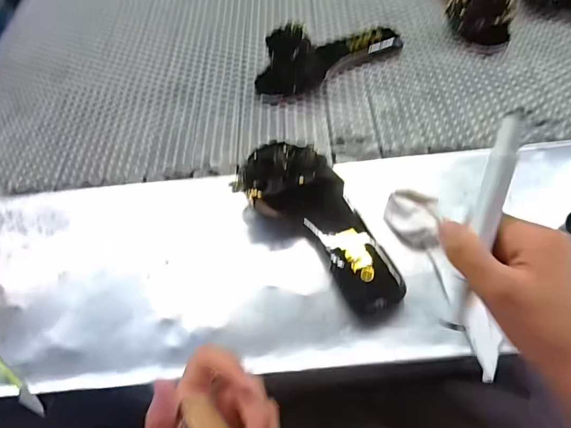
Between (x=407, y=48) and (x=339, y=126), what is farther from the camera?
(x=407, y=48)

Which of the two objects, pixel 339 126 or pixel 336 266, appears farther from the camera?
pixel 339 126

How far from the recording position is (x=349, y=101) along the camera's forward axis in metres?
0.625

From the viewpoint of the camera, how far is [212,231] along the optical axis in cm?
51.5

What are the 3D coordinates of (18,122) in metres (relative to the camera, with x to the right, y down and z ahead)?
(-0.424, -0.146, 0.689)

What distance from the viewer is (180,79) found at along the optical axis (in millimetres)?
703

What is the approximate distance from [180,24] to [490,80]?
22.28 inches

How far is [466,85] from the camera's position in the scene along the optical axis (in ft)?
2.032

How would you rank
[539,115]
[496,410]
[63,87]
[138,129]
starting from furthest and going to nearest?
[63,87], [138,129], [539,115], [496,410]

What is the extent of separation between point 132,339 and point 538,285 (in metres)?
0.372

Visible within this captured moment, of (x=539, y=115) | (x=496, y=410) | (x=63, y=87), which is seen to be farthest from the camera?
(x=63, y=87)

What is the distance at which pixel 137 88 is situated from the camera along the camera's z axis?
702 mm

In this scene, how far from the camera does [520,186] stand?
0.487m

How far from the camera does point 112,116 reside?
674 millimetres

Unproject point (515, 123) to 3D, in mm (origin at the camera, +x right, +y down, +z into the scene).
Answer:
(151, -59, 262)

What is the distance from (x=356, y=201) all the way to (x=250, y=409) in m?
0.284

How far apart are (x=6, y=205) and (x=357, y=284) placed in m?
0.449

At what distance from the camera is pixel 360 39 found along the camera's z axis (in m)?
0.666

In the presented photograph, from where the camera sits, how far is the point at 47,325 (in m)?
0.455

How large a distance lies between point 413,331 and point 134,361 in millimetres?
278

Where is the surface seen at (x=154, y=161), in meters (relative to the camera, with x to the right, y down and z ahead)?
(-0.186, -0.076, 0.606)

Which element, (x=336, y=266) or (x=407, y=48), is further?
(x=407, y=48)

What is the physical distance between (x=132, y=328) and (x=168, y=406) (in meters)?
0.194
